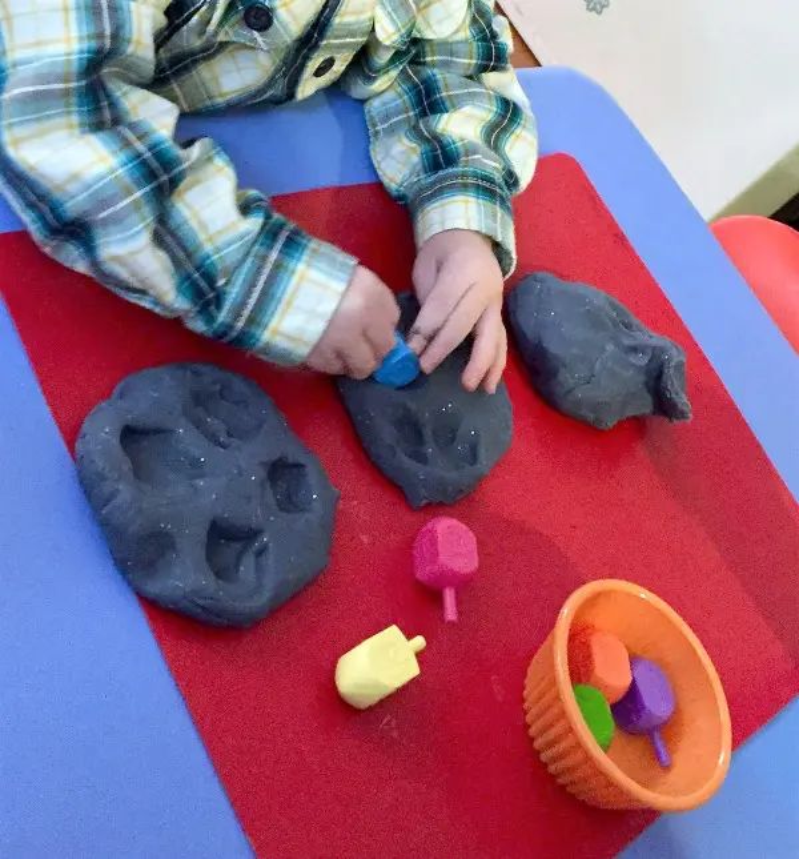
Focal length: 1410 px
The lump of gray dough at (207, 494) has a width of 4.0 in.
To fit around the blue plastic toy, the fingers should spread 0.9 in.
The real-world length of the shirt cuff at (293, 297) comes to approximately 2.6 in.
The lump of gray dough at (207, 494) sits 25.4 in from the camera.
